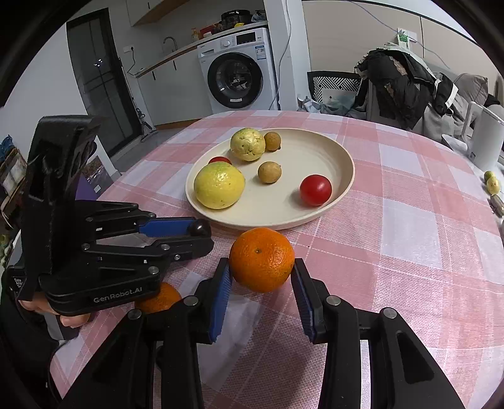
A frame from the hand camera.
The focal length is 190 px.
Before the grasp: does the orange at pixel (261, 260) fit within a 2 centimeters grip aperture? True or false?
false
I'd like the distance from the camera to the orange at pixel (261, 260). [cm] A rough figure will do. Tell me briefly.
The orange at pixel (261, 260) sits 10 centimeters from the camera.
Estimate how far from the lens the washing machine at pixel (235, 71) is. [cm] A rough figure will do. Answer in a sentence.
The image puts the washing machine at pixel (235, 71) at a depth of 121 centimeters.
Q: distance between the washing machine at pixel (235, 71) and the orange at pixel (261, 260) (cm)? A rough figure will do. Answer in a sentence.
As the crow flies, the washing machine at pixel (235, 71) to the orange at pixel (261, 260) is 165 centimeters.
